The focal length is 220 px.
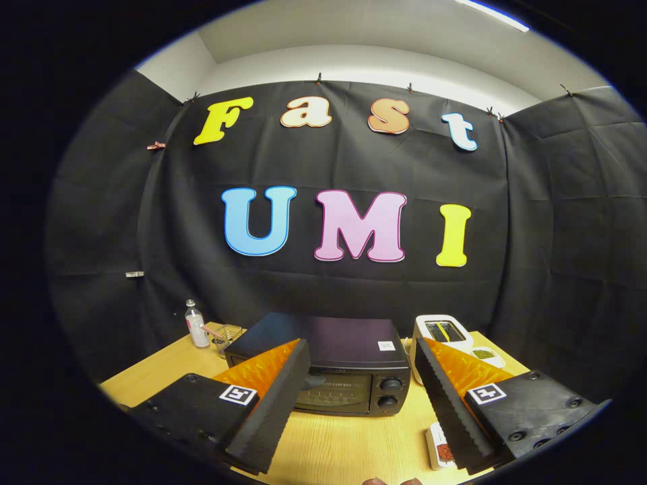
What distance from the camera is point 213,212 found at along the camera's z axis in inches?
34.09

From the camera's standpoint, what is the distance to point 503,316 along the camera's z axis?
779 millimetres

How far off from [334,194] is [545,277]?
107.0 cm

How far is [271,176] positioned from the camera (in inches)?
34.12

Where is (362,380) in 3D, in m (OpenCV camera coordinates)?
(0.053, 0.259, 0.290)

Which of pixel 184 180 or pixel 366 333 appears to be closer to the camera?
pixel 366 333

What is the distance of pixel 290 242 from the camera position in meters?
0.87

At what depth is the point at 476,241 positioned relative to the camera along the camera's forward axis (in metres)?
0.84

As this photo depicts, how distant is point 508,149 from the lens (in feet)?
2.63

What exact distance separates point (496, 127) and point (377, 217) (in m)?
1.03

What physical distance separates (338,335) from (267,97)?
1204mm

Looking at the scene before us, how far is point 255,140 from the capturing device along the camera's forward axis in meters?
0.86

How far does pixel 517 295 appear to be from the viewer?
0.73 metres

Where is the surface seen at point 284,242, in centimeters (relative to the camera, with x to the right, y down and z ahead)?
(-15.8, 0.1, 86.8)

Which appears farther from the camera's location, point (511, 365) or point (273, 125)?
point (273, 125)

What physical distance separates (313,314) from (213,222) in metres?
0.61

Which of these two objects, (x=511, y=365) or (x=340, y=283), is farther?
(x=340, y=283)

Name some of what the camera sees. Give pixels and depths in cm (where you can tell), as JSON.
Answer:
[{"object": "wooden table", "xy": [342, 444]}, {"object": "white toaster", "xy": [442, 331], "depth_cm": 45.6}, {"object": "clear bottle", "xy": [196, 325]}, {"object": "black toaster oven", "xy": [335, 367], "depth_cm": 30.1}, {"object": "wire basket", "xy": [228, 335]}]
